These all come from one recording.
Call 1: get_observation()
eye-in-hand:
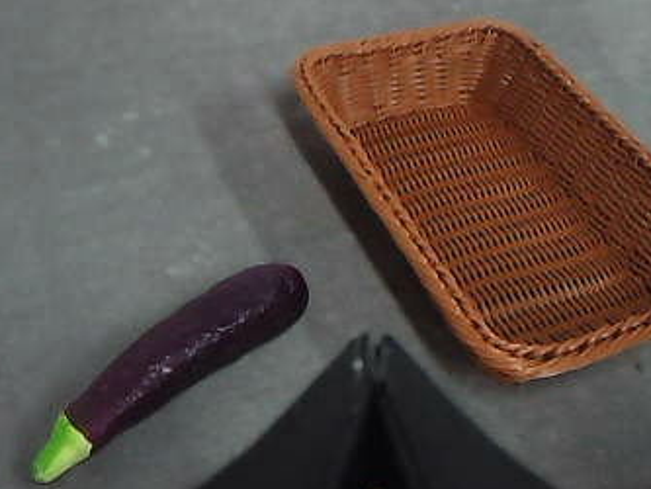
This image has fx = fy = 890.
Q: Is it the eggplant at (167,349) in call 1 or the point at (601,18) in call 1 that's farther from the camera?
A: Between the eggplant at (167,349) in call 1 and the point at (601,18) in call 1, the greater distance from the camera belongs to the point at (601,18) in call 1.
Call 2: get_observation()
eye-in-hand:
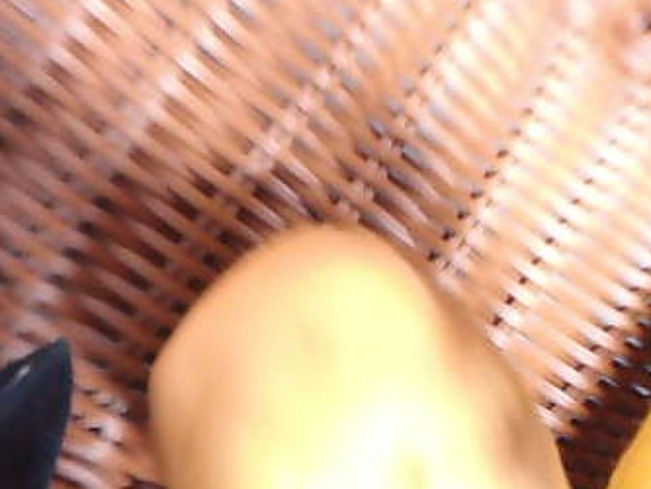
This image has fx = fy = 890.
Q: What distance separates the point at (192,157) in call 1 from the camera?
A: The point at (192,157) in call 1 sits 618 mm from the camera.
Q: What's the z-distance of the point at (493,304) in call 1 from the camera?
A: The point at (493,304) in call 1 appears at a camera distance of 541 mm.
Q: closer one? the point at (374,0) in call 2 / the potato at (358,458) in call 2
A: In the comparison between the point at (374,0) in call 2 and the potato at (358,458) in call 2, the closer to the camera is the potato at (358,458) in call 2.
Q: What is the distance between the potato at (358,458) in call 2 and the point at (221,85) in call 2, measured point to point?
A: As the crow flies, the potato at (358,458) in call 2 to the point at (221,85) in call 2 is 77 mm.
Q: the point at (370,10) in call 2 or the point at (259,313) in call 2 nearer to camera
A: Measured from the camera, the closer of the point at (370,10) in call 2 and the point at (259,313) in call 2 is the point at (259,313) in call 2.
